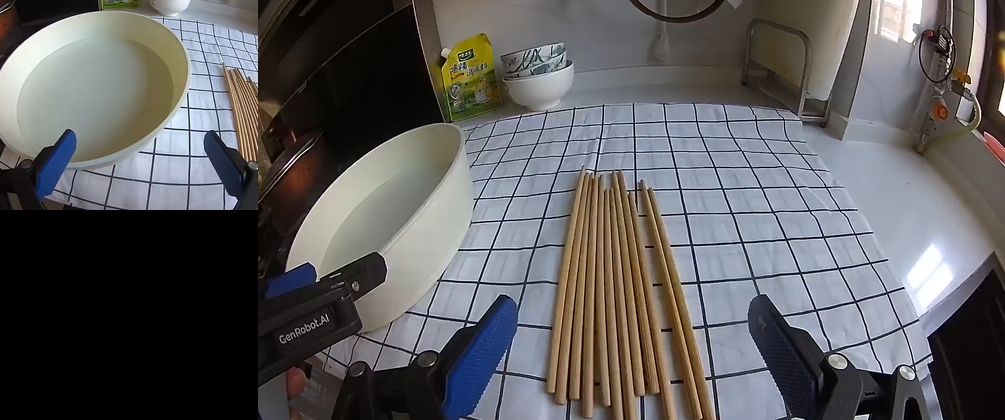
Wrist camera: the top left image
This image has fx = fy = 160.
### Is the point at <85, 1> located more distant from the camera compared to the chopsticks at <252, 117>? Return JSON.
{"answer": true}

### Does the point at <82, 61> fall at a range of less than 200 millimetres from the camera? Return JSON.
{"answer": false}

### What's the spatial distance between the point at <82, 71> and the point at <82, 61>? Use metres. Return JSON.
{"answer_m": 0.025}

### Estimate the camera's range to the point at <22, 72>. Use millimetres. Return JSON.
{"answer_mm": 241}

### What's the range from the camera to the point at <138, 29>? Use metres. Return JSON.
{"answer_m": 0.275}

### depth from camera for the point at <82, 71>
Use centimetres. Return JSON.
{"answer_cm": 25.6}

